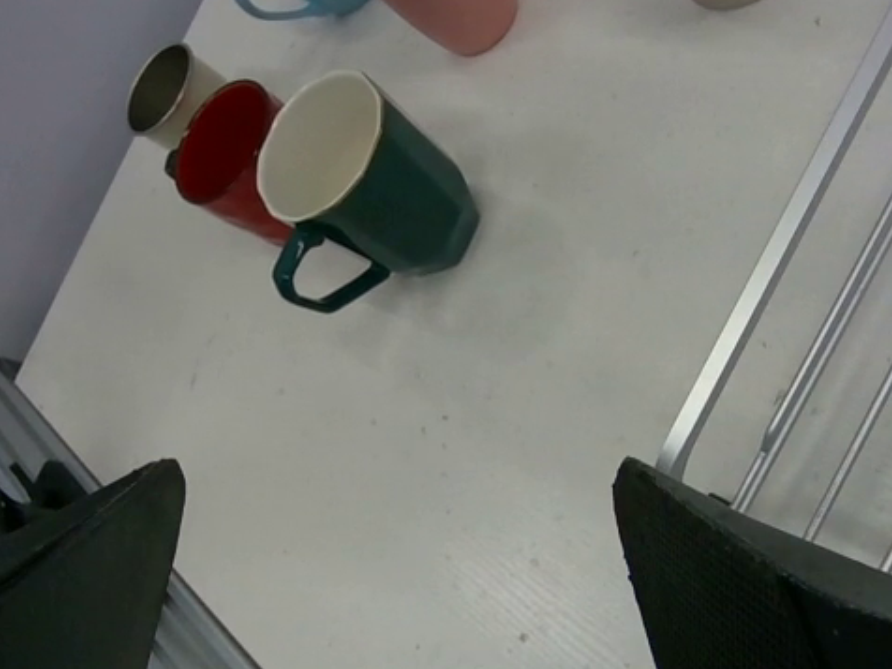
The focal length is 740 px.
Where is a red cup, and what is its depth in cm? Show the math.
Pixel: (229, 126)
Edges: (223, 89), (233, 224)
Span in the image = sqrt((233 - 223)^2 + (224 - 89)^2) = 135 px
Physical span ≈ 9.1 cm
Distance = focal length * physical span / span in the image = 740 * 9.1 / 135 = 49.9 cm
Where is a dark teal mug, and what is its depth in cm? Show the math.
Pixel: (400, 186)
Edges: (314, 83), (387, 276)
Span in the image = sqrt((387 - 314)^2 + (276 - 83)^2) = 206 px
Physical span ≈ 11.1 cm
Distance = focal length * physical span / span in the image = 740 * 11.1 / 206 = 39.9 cm
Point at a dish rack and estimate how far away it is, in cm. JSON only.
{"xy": [832, 405], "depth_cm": 30.3}
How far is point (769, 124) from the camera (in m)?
0.350
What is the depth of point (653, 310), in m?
0.361
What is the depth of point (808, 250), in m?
0.325
